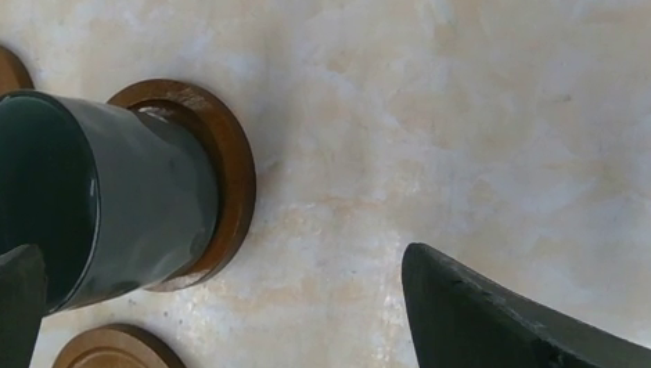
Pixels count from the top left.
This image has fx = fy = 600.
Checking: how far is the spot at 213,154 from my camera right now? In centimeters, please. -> 28.4
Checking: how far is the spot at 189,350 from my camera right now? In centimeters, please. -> 30.6
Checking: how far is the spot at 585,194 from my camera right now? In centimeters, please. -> 23.6
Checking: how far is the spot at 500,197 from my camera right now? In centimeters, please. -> 24.7
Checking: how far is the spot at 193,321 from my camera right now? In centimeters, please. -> 30.4
